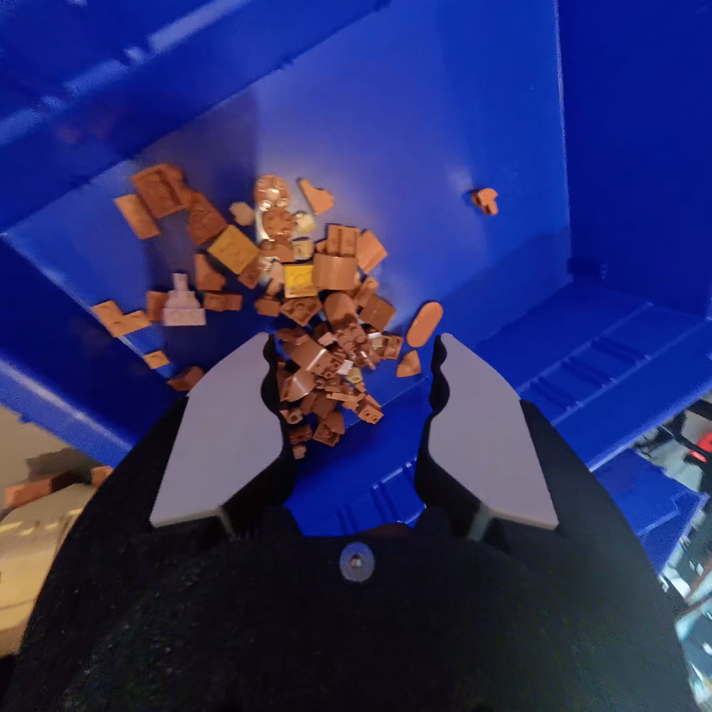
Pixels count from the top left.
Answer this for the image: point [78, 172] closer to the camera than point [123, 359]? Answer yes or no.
yes
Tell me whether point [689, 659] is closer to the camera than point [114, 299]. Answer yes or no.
no
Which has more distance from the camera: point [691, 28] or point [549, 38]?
point [549, 38]
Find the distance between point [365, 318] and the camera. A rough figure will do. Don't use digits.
seventeen centimetres
